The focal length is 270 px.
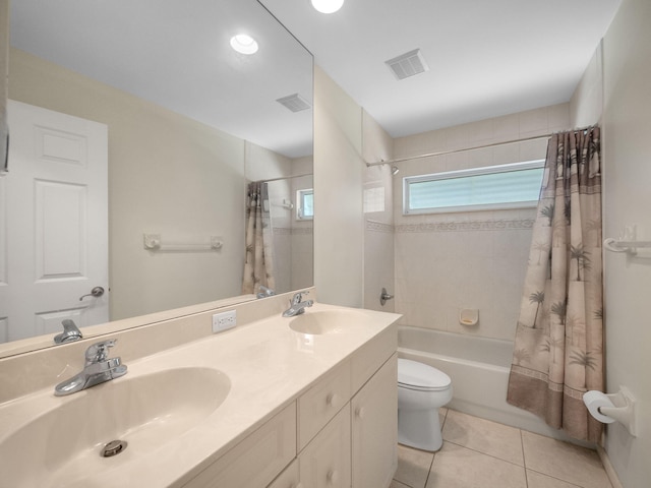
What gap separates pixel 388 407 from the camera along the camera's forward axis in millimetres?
1295

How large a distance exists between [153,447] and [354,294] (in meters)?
1.65

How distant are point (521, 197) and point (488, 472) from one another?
2067 millimetres

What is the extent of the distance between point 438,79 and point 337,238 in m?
1.33

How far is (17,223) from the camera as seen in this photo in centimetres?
71

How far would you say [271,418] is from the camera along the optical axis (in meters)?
0.62

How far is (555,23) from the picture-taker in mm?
1441

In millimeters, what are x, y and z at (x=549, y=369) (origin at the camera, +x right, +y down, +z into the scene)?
(1403, 786, 1708)

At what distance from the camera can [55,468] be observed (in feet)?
1.96

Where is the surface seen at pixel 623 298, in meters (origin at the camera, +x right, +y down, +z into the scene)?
(1.45, 0.26, 1.33)

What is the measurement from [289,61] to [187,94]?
73 centimetres

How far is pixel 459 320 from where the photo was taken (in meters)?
2.55

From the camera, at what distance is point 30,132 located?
0.73 m

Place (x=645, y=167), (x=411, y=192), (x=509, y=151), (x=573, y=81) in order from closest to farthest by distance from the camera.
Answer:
(x=645, y=167)
(x=573, y=81)
(x=509, y=151)
(x=411, y=192)

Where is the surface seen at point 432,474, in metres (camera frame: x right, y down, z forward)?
(0.58, 1.26, 1.49)

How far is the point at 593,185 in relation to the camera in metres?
1.65

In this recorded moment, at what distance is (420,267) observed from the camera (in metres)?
2.76

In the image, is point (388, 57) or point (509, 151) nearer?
point (388, 57)

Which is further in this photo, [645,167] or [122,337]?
[645,167]

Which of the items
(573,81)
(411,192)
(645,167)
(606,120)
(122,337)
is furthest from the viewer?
(411,192)

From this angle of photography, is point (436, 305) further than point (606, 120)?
Yes

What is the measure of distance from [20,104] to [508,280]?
298cm

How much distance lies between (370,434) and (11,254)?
52.5 inches
